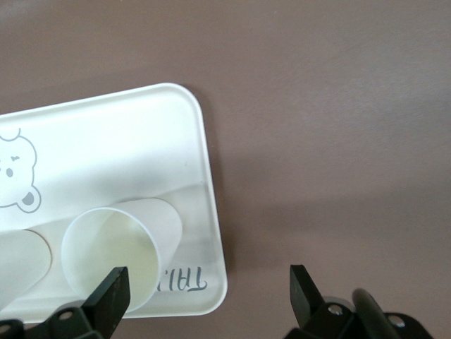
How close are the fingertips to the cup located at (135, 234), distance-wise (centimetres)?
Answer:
13.8
